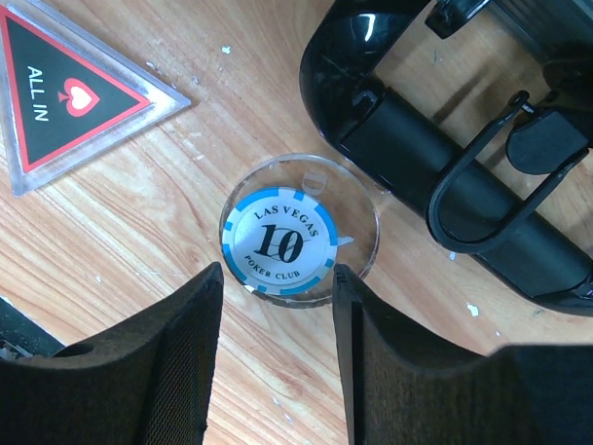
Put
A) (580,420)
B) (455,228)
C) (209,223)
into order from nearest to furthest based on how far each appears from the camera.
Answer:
(580,420)
(455,228)
(209,223)

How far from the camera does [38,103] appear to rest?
0.14 meters

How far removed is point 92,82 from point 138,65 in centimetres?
1.6

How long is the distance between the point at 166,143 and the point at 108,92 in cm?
2.5

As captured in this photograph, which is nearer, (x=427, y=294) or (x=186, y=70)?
(x=186, y=70)

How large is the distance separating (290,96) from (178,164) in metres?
0.05

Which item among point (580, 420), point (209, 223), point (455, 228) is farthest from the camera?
point (209, 223)

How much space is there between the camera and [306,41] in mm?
135

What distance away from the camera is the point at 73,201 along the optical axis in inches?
6.18

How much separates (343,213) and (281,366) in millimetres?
73

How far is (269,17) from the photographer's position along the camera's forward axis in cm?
13.3

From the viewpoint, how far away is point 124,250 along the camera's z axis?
0.536 ft

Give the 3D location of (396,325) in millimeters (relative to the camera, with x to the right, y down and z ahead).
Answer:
(22, 22, 90)

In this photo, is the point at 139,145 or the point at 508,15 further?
the point at 139,145

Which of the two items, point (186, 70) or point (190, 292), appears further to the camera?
point (186, 70)

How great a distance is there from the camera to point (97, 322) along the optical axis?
0.17 meters

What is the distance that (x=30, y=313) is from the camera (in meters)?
0.17

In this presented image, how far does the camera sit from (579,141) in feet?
0.36

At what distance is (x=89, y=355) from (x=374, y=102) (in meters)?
0.09

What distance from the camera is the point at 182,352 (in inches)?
3.80

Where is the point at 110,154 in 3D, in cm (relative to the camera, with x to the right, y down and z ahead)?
(-6.7, -2.5, 15.0)

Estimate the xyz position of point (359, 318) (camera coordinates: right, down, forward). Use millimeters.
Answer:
(14, 22, 95)

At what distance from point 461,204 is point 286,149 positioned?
6.0 cm
